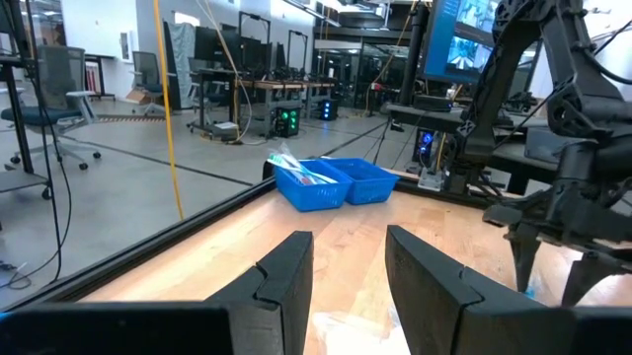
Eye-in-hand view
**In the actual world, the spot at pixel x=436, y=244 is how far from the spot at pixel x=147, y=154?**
About 11.8 ft.

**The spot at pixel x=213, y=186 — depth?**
About 9.1 ft.

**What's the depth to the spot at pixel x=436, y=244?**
About 1.7 ft.

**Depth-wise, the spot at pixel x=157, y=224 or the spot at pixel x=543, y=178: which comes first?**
The spot at pixel x=543, y=178.

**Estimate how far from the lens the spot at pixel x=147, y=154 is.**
About 11.4 ft.

